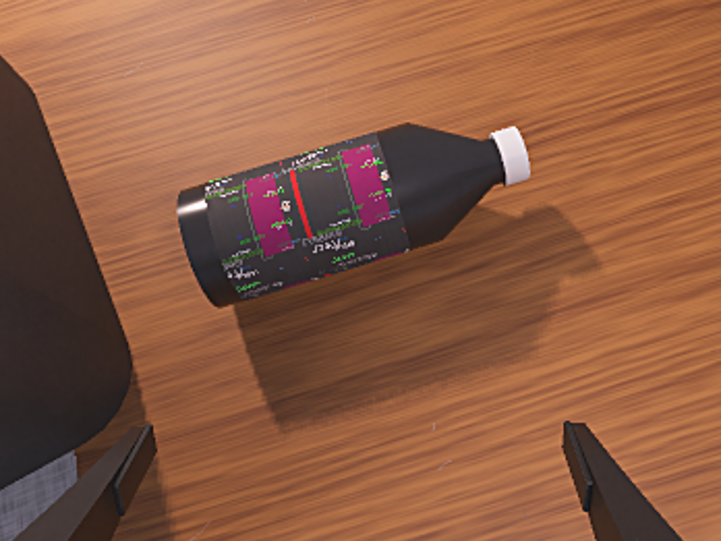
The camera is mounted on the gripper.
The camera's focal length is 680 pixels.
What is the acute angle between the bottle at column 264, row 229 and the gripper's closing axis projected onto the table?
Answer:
15°
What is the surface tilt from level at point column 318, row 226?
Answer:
41°
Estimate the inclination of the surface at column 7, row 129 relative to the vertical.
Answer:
0°
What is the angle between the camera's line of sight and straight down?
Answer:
25°
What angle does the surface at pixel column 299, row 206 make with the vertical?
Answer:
71°
